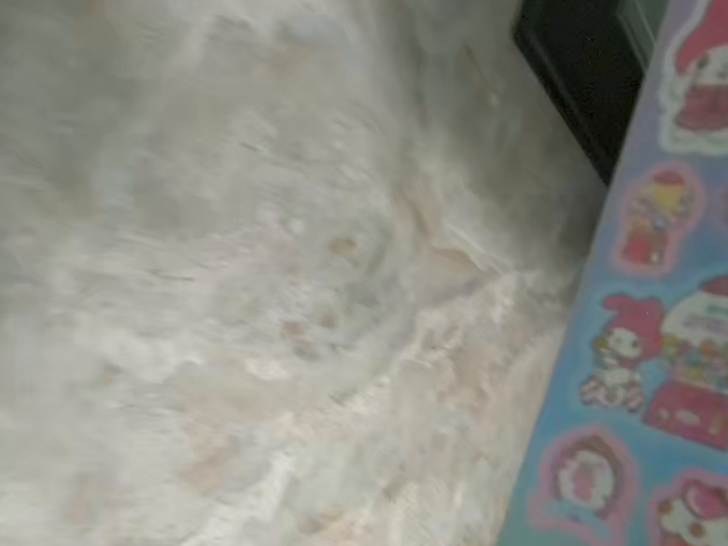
Give me the range from the camera to pixel x=720, y=191. No need to be exact.
Estimated at 6 inches.

Compare the depth of pixel x=103, y=477 and pixel x=27, y=16; which is closer to the camera?
The closer one is pixel x=27, y=16.

Find the difference in distance from the camera, pixel x=572, y=26 versus pixel x=660, y=442. No need to be exact.
It's 6 inches deeper.

does pixel x=450, y=57 sit further than 4 inches away from the lens
Return a boolean.
true

What's the z-distance of pixel x=557, y=33 from the camera? No need to be exact.
Maybe 11 inches.

